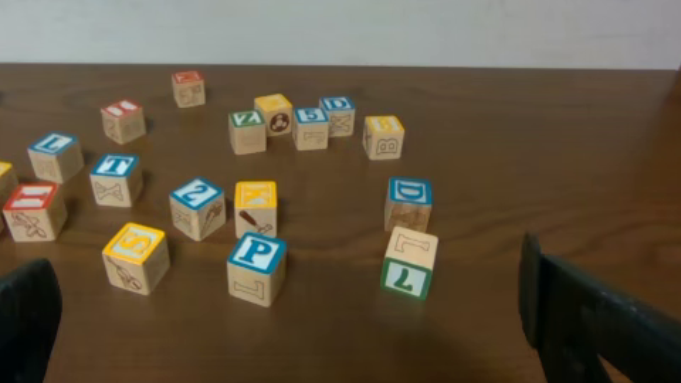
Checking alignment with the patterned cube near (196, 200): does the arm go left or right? Left
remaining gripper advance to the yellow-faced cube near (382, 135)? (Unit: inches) 12.4 in
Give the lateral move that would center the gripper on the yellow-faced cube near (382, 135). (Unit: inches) Right by 3.4 in
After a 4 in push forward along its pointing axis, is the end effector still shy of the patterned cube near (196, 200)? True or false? True
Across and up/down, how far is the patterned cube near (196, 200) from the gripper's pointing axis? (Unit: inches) Left by 2.6 in and down by 4.4 in
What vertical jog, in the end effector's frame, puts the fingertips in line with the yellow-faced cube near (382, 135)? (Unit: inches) Down by 4.2 in
